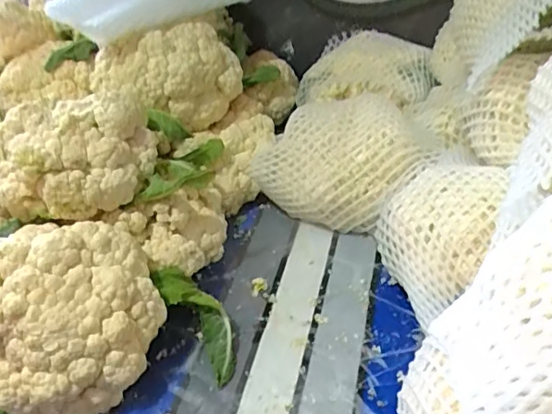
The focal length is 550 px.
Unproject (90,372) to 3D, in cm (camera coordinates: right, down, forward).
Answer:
(-16.3, 14.6, 47.3)

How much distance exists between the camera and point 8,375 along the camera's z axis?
46.7cm

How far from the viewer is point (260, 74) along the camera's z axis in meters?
0.850

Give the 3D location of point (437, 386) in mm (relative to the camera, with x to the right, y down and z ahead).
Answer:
(119, 133, 411)

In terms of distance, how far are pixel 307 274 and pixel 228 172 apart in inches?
7.00

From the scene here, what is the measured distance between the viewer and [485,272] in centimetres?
37.5

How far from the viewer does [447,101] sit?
27.63 inches

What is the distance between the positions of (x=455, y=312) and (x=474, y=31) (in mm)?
351

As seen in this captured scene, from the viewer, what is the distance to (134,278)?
503 millimetres

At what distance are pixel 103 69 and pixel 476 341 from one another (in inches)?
20.67

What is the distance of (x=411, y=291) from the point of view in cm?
55.5

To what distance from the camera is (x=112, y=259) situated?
505 mm

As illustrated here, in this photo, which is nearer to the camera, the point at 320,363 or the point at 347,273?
the point at 320,363

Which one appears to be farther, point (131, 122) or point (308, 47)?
point (308, 47)

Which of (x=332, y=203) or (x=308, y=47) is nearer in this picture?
(x=332, y=203)

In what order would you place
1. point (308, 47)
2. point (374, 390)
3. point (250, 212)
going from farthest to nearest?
point (308, 47)
point (250, 212)
point (374, 390)

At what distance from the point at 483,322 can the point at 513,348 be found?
3.3 centimetres

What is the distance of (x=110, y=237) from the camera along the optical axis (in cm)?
51.8

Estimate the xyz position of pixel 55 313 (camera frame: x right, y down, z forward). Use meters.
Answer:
(-0.190, 0.092, 0.460)

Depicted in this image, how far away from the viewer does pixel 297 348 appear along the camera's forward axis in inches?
22.19

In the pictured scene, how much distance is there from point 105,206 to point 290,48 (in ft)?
1.715

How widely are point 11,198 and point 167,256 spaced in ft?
0.546

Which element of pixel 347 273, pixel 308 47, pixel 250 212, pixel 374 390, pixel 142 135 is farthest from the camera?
pixel 308 47
